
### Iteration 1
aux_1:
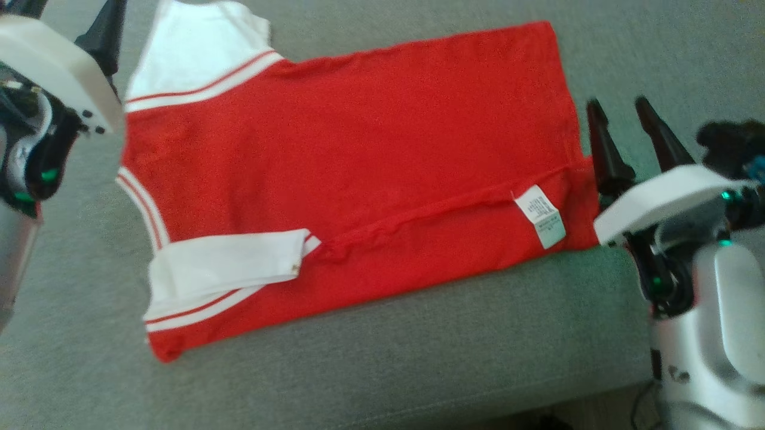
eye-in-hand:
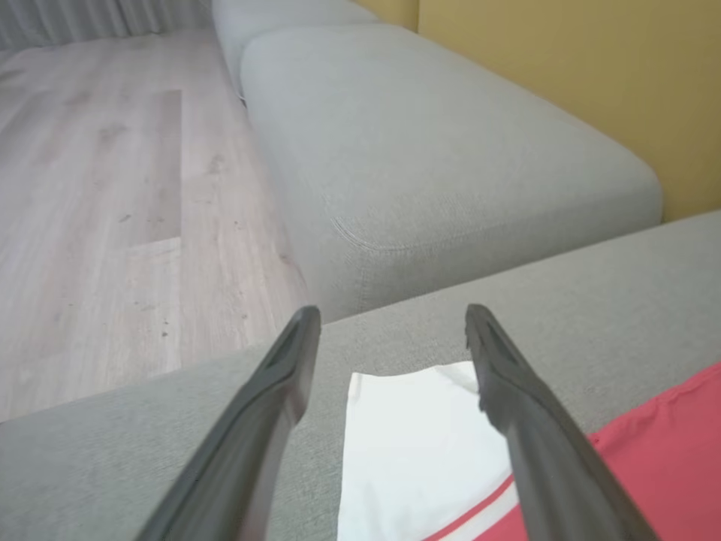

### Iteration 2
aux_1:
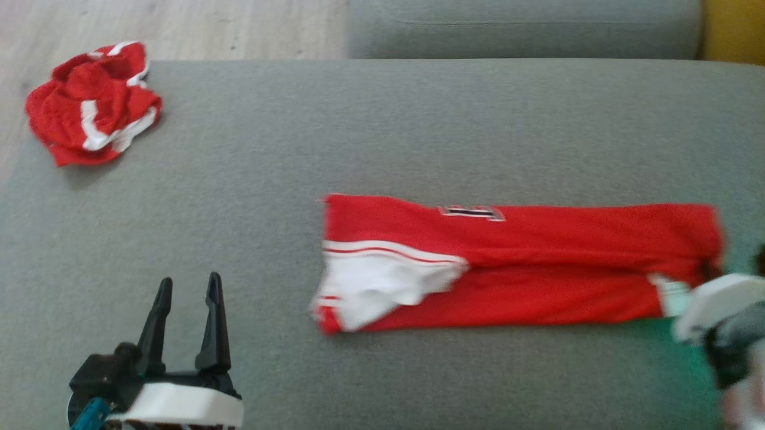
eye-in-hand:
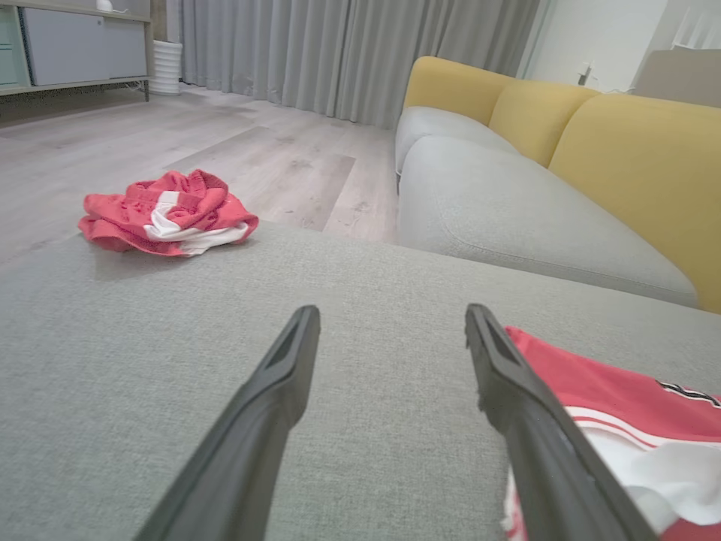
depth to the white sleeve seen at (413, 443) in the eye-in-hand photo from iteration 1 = 0.22 meters
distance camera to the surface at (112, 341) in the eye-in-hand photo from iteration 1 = 0.78 meters
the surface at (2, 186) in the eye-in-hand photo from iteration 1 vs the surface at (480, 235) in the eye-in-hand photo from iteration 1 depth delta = 0.78 meters
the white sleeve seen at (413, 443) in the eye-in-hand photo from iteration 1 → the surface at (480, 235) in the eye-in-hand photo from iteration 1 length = 0.31 meters
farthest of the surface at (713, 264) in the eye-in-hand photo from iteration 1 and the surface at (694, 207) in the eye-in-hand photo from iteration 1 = the surface at (694, 207) in the eye-in-hand photo from iteration 1
